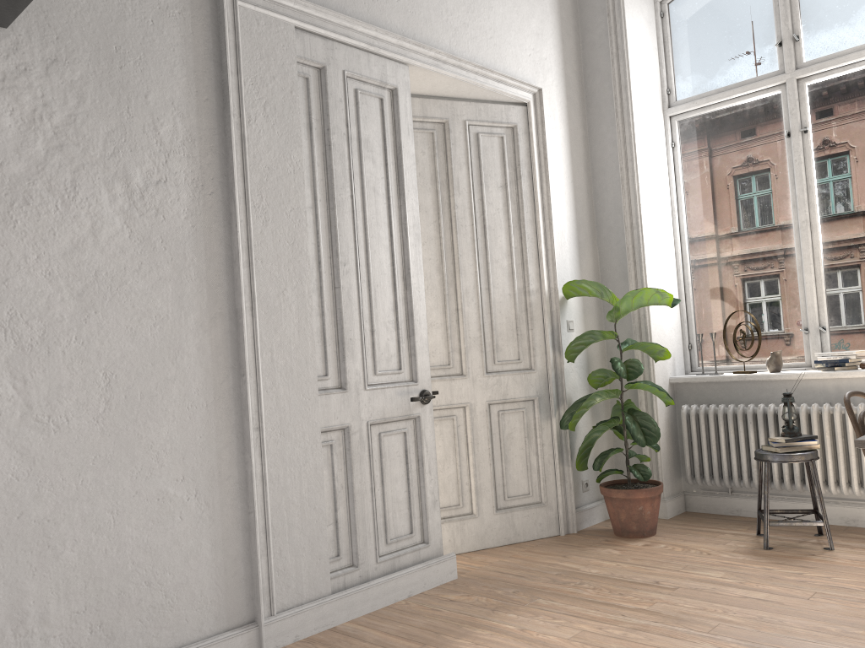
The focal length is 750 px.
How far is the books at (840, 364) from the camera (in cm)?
462.7
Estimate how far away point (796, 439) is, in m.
4.287
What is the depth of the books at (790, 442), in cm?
430.0
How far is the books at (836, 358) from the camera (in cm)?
461.6
